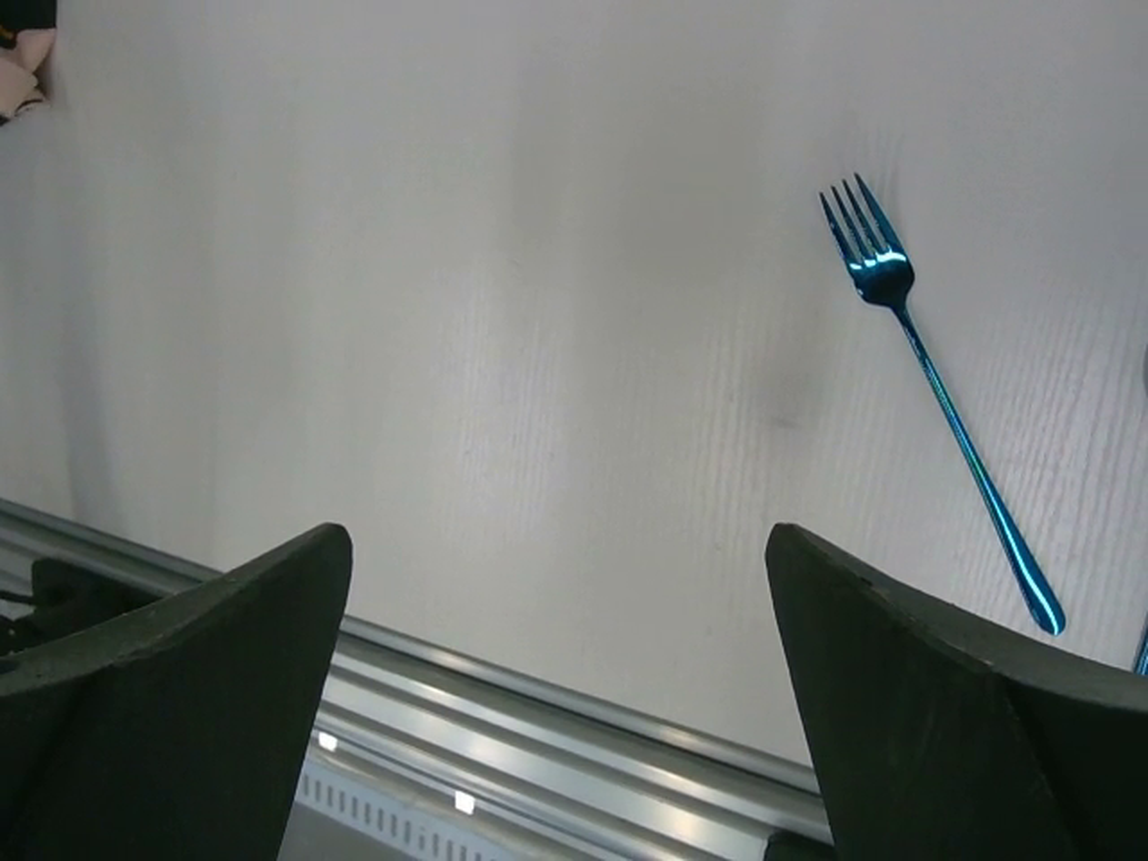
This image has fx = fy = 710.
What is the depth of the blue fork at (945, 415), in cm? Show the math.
Physical size: about 21.1 cm
Endpoints: (841, 182), (1039, 626)
Apparent size = sqrt((1039 - 841)^2 + (626 - 182)^2) = 486 px
Depth = focal length * physical size / apparent size = 710 * 21.1 / 486 = 30.8 cm
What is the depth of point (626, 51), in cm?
33.3
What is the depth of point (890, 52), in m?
0.290
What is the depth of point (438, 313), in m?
0.397
